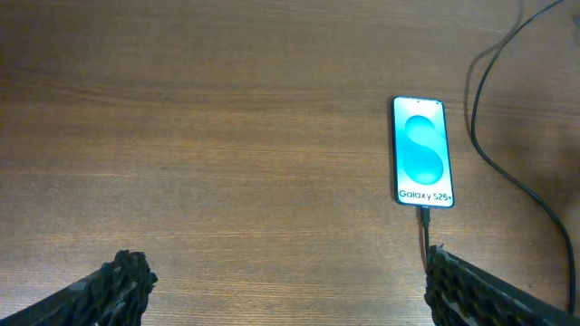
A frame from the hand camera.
[request] what depth is pixel <113, 220> at
A rough figure will do. Reply in plain English.
[reply] Pixel <113, 220> has a depth from the camera of 34 cm.
[request] how far between pixel <140, 147> and pixel <136, 167>
A rough figure will do. Reply in plain English.
[reply] Going straight from pixel <140, 147> to pixel <136, 167> covers 3 cm.
[request] Pixel <382, 32> and pixel <171, 238>: distance? A rough figure will do. Reply in plain English.
[reply] The distance of pixel <382, 32> from pixel <171, 238> is about 43 cm.
[request] depth from camera for pixel <140, 147>
A rough figure will do. Reply in plain English.
[reply] The distance from the camera to pixel <140, 147> is 37 cm.
[request] Tell me the distance from the camera to pixel <395, 15>. A rough figure will do. Reply in plain English.
[reply] The estimated depth of pixel <395, 15> from the camera is 48 cm.
[request] Can you tell if pixel <171, 238> is closer to the camera than pixel <382, 32>? (Y/N)
[reply] Y.
